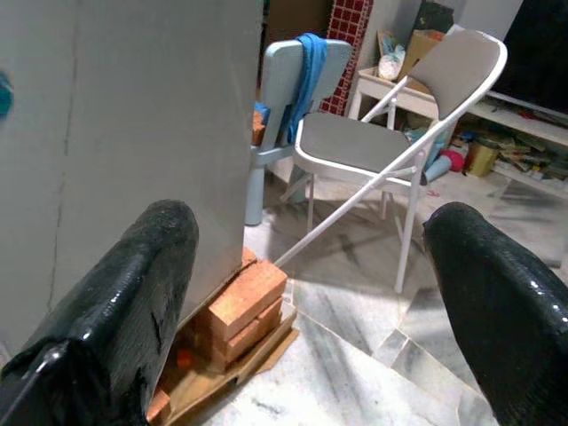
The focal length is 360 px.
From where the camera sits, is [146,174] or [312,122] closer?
[146,174]

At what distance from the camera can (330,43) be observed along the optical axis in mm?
1102

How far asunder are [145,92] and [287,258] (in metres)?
0.776

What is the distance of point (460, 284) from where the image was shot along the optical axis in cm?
8.3

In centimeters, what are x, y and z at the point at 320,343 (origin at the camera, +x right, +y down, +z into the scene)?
(10.1, 36.4, 98.0)

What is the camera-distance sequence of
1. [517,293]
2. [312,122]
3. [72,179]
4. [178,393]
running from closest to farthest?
[517,293]
[72,179]
[178,393]
[312,122]

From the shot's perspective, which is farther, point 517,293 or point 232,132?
point 232,132

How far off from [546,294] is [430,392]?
1.020 metres

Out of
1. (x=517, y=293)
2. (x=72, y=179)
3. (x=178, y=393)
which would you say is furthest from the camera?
(x=178, y=393)

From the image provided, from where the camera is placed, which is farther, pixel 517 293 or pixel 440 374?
pixel 440 374

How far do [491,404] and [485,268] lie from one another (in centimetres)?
2.8

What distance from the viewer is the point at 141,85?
407 mm

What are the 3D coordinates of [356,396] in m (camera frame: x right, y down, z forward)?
(0.178, 0.458, 0.878)

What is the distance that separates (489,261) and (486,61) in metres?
0.930

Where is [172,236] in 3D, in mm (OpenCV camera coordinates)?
(-25, 6, 81)

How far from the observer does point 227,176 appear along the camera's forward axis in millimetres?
654

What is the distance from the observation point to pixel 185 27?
0.429 meters

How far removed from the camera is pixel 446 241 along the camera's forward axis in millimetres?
90

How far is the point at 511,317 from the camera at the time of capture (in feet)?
0.217

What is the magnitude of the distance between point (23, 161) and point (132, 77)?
0.141 meters

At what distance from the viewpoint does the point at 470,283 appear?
78 mm

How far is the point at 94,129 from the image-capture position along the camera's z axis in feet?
1.240

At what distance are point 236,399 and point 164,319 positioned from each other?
86.5cm
